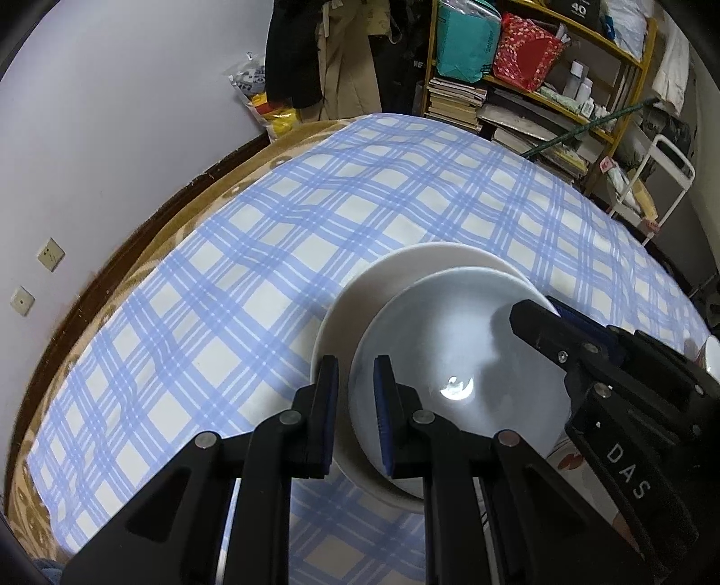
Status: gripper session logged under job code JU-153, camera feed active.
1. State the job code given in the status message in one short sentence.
The job code is JU-153.
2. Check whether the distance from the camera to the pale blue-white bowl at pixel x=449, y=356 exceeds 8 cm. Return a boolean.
True
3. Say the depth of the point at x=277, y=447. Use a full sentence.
The camera is separated from the point at x=277, y=447 by 6.4 cm.
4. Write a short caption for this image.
Gripper over nested bowls on plaid cloth
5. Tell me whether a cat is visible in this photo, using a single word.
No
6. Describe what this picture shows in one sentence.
A black gripper reaches toward two pale bowls, one resting inside the other, on a table with a blue and white plaid cloth, with a cluttered shelf in the background.
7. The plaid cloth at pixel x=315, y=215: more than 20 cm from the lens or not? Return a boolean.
True
